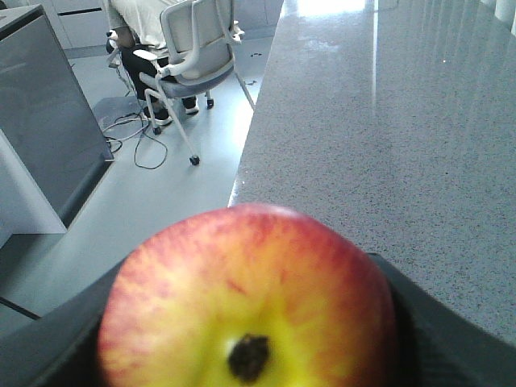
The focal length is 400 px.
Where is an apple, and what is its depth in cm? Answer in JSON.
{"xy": [246, 294], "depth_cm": 7.7}
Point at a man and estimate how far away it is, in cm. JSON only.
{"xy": [137, 15], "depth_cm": 206.5}
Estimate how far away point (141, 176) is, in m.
2.310
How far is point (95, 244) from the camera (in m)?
1.933
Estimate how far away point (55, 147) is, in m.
1.992
